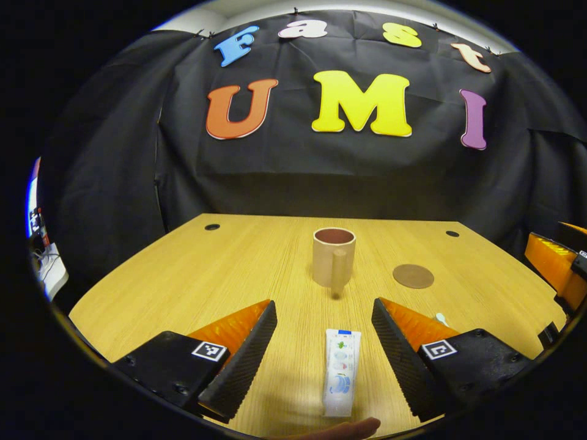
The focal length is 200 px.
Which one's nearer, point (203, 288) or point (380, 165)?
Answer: point (203, 288)
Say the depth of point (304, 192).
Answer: 63.4 cm
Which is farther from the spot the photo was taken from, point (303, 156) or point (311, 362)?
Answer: point (303, 156)
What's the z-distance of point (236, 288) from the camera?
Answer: 29.1 cm
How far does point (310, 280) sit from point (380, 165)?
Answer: 47.6 cm
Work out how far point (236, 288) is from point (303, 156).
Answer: 48.4 cm
